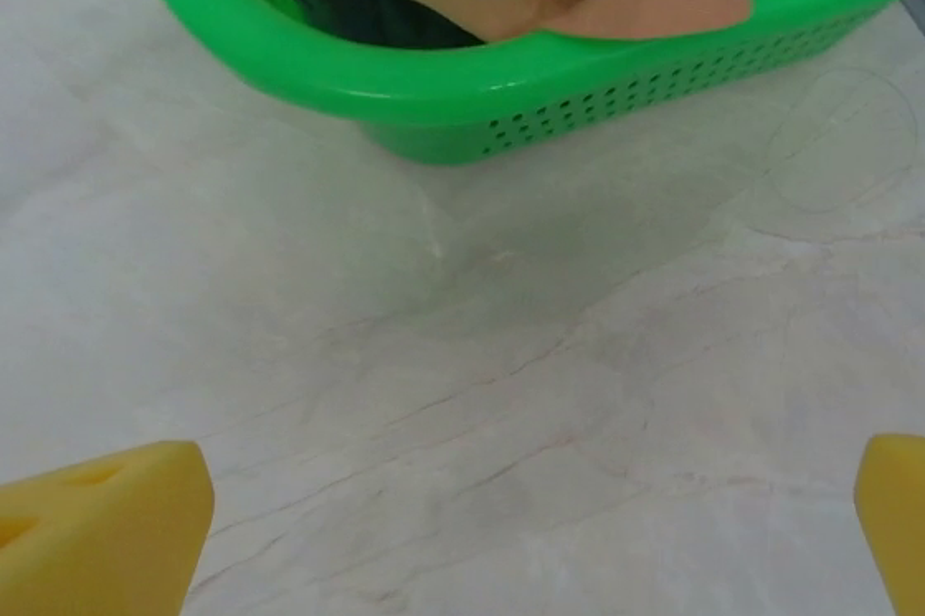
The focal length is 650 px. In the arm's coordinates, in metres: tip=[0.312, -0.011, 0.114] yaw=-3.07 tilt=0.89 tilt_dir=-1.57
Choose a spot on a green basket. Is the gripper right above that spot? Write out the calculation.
Green basket: at (498, 78)
Where the gripper would land: (501, 499)
Offset right in the picture ≈ -0.006 m
Offset up in the picture ≈ 0.075 m
Picture right, in the arm's axes = (cos(yaw), sin(yaw)) = (cos(-3.07), sin(-3.07)) = (-0.997, -0.072)
Picture up, in the arm's axes = (-sin(yaw), cos(yaw)) = (0.072, -0.997)
Move = offset right * picture right + offset up * picture up = -0.006 * (-0.997, -0.072) + 0.075 * (0.072, -0.997) = (0.011, -0.074) m
New position = tip + move = (0.312, -0.011) + (0.011, -0.074) = (0.323, -0.085) m
Length of the move = sqrt(0.011^2 + (-0.074)^2) = 0.075 m
Lined up (within 0.02 m)? 0.075 >= 0.02, so no
